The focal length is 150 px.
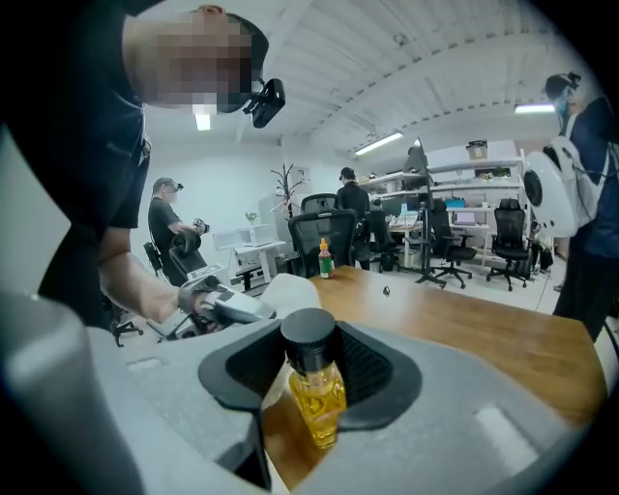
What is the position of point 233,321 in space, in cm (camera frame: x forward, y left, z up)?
(15.6, 9.4, -8.9)

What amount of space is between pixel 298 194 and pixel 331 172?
3.919ft

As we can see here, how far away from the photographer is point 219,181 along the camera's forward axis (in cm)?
220.9

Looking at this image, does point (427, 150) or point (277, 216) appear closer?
point (277, 216)

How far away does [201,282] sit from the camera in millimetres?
183

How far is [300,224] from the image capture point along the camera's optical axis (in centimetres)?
101.2

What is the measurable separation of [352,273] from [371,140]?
3.908 meters

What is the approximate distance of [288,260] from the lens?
2.041 metres

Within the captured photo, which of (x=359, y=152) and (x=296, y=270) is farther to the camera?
(x=359, y=152)

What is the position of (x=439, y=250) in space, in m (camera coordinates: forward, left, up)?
(1.627, -1.756, -0.028)

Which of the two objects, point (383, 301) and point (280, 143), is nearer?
point (383, 301)

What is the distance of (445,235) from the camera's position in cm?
164.0

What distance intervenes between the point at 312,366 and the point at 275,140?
3.605 metres

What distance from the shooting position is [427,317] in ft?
0.959

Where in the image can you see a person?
[166,233]

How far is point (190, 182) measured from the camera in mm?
1954

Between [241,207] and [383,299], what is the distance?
105.38 inches

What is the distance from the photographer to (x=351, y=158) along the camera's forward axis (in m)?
3.716
